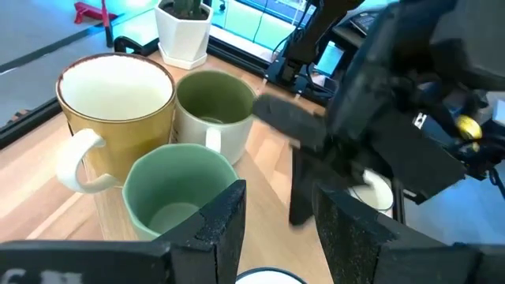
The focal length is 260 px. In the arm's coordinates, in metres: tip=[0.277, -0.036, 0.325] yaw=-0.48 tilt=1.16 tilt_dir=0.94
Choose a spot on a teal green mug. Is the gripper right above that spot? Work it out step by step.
Teal green mug: pixel (181, 189)
Spot straight below the gripper: below the image
Gap right in the image ≈ -0.041 m
Gap up in the image ≈ 0.090 m
Image right, in the arm's axes = (cos(yaw), sin(yaw)) = (cos(-0.48), sin(-0.48)) = (0.887, -0.462)
Image up, in the arm's axes = (-sin(yaw), cos(yaw)) = (0.462, 0.887)
Move = gap right × image right + gap up × image up = -0.041 × (0.887, -0.462) + 0.090 × (0.462, 0.887) = (0.005, 0.099) m
Goal = tip + move = (0.277, -0.036) + (0.005, 0.099) = (0.282, 0.063) m
Distance to move = √(0.005² + 0.099²) = 0.099 m
Lined up (within 0.02 m)? 0.099 ≥ 0.02, so no
